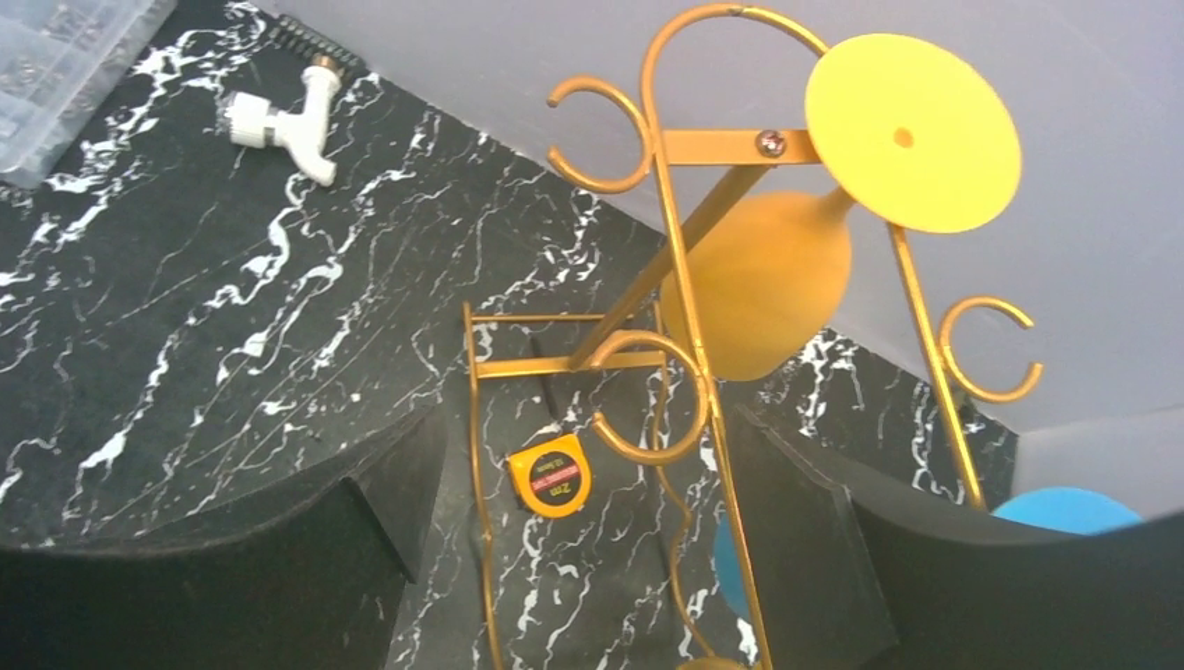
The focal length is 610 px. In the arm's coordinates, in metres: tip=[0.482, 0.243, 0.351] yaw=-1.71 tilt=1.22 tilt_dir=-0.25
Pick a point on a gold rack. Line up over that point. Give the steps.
Gold rack: at (746, 150)
Going straight down, the gripper lands at: (457, 504)
Offset right in the image ≈ 0.056 m
Offset up in the image ≈ 0.083 m
Image right, in the arm's axes = (cos(yaw), sin(yaw)) = (cos(-1.71), sin(-1.71)) = (-0.139, -0.990)
Image up, in the arm's axes = (-sin(yaw), cos(yaw)) = (0.990, -0.139)
Move = offset right × image right + offset up × image up = 0.056 × (-0.139, -0.990) + 0.083 × (0.990, -0.139) = (0.074, -0.067) m
Goal = tip + move = (0.482, 0.243) + (0.074, -0.067) = (0.556, 0.176) m
Distance to move = √(0.074² + (-0.067)²) = 0.100 m
Lined up before moving (within 0.02 m)? 0.100 ≥ 0.02, so no
